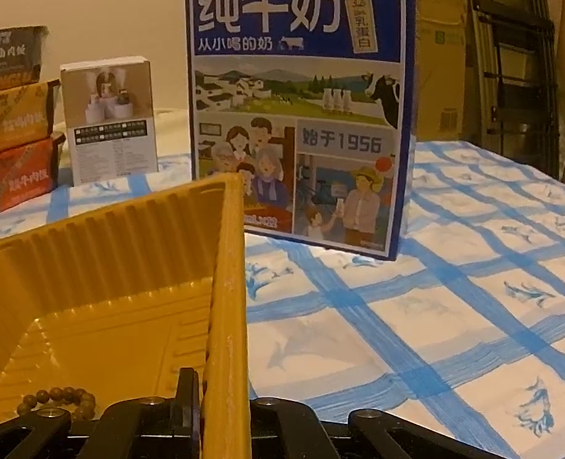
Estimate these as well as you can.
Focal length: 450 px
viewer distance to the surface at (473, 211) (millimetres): 581
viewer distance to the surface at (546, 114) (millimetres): 1567
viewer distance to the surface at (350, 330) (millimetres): 327
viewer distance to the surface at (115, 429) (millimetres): 78
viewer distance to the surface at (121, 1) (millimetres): 1078
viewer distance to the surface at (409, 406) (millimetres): 254
